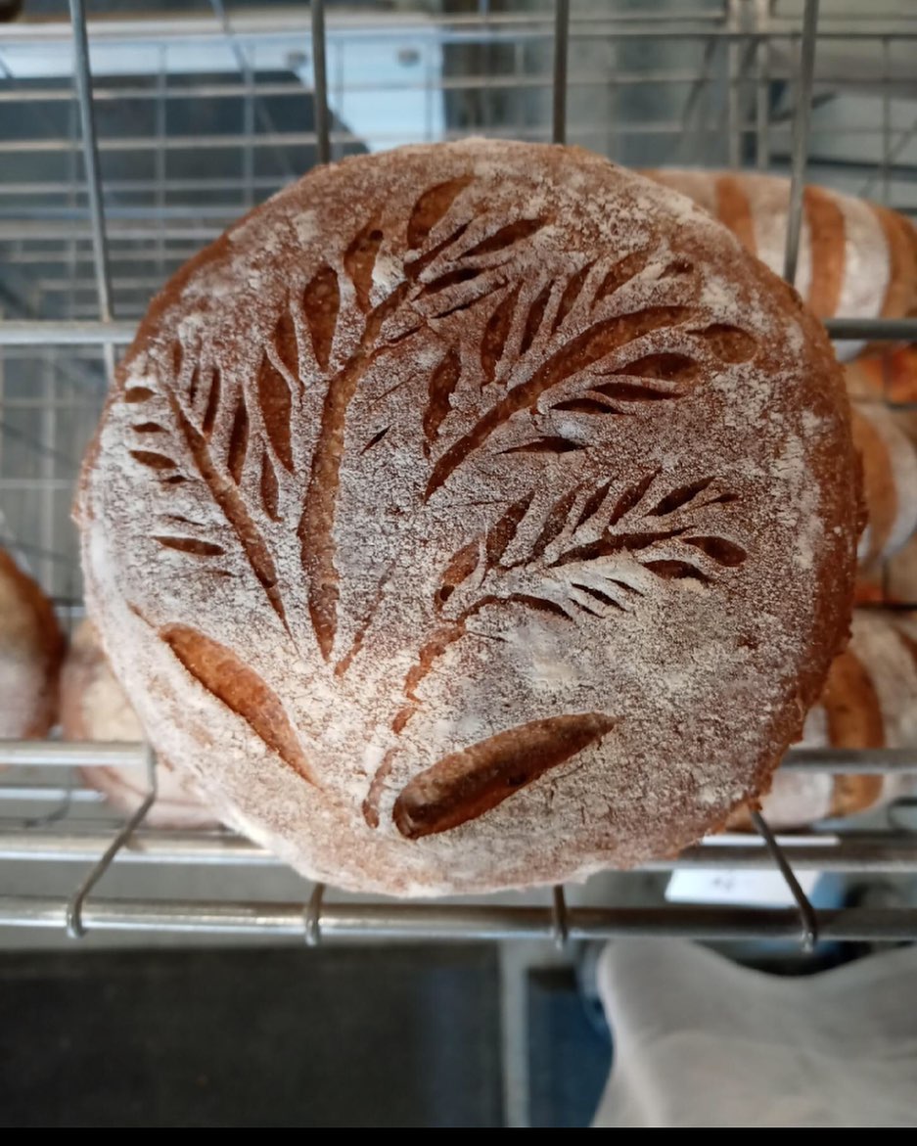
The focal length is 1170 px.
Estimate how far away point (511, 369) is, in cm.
36.0
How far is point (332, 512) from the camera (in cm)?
36.3
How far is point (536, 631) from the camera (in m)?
0.356
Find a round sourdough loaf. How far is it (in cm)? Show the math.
Position in the image: (474, 518)
Edges: (89, 581), (851, 461)
Size in pixels = sqrt((851 - 89)^2 + (581 - 461)^2) = 771 px
Real size ≈ 24.0 cm
Distance from the camera = focal length * real size / size in pixels = 1170 * 24.0 / 771 = 36.4 cm
